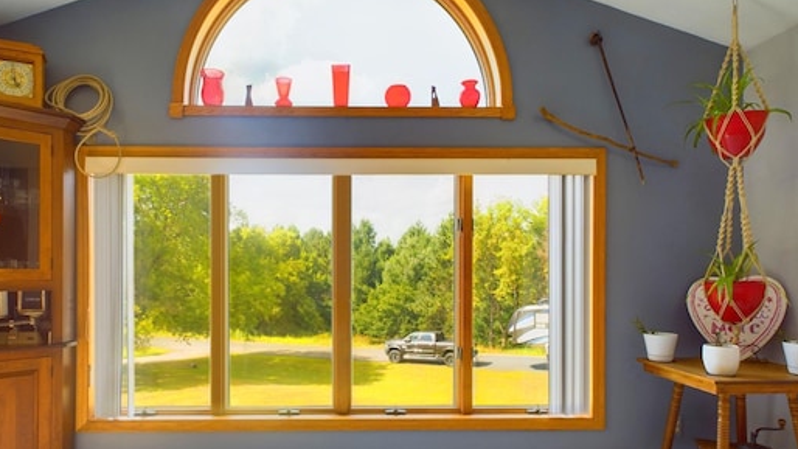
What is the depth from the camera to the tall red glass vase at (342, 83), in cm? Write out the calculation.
Edge pixels: (341, 63), (341, 107)
Real size across the line of sight ≈ 24.2 cm
Size in pixels = 107 − 63 = 44 px
Focal length ≈ 560 px
Depth = focal length × real size ÷ size in pixels = 560 × 24.2 ÷ 44 = 308.0 cm
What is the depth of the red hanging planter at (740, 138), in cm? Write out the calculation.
Edge pixels: (704, 128), (766, 128)
Real size across the line of sight ≈ 29.6 cm
Size in pixels = 766 − 704 = 62 px
Depth = focal length × real size ÷ size in pixels = 560 × 29.6 ÷ 62 = 267.4 cm
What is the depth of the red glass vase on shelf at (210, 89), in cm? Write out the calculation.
Edge pixels: (212, 68), (212, 106)
Real size across the line of sight ≈ 21.6 cm
Size in pixels = 106 − 68 = 38 px
Depth = focal length × real size ÷ size in pixels = 560 × 21.6 ÷ 38 = 318.3 cm
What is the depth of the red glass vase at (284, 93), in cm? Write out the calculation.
Edge pixels: (284, 76), (283, 107)
Real size across the line of sight ≈ 17.2 cm
Size in pixels = √((284 − 283)² + (107 − 76)²) = 31 px
Depth = focal length × real size ÷ size in pixels = 560 × 17.2 ÷ 31 = 310.7 cm
